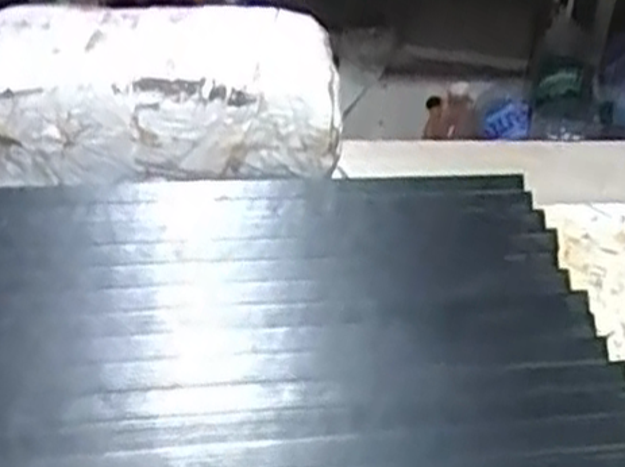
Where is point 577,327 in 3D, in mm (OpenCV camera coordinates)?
(147, 52, 537)

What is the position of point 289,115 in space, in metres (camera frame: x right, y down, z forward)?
(-0.016, -0.081, 0.674)

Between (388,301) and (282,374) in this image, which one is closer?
(282,374)

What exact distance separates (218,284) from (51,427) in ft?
0.48

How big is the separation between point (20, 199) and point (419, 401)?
303 millimetres

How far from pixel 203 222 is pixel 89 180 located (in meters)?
0.09

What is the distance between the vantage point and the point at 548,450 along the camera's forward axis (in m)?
0.45

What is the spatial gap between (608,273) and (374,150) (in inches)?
9.51

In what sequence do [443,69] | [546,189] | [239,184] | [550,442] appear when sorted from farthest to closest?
[443,69], [546,189], [239,184], [550,442]

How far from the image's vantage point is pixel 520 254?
592 millimetres

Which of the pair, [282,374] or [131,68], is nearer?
[282,374]

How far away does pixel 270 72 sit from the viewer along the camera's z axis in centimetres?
70.1

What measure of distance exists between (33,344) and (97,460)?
0.10m

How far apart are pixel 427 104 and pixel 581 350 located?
1728 mm

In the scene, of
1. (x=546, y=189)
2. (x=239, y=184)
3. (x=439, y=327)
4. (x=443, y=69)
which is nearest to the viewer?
(x=439, y=327)

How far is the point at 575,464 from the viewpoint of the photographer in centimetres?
44.3

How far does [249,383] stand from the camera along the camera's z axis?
0.48 meters

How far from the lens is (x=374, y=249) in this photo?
1.952 feet

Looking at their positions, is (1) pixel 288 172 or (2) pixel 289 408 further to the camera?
(1) pixel 288 172

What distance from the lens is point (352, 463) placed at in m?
0.44

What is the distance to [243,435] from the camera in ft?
1.48

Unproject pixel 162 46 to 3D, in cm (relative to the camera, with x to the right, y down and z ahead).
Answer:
(-10.5, -13.0, 68.9)

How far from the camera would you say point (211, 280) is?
0.57 metres
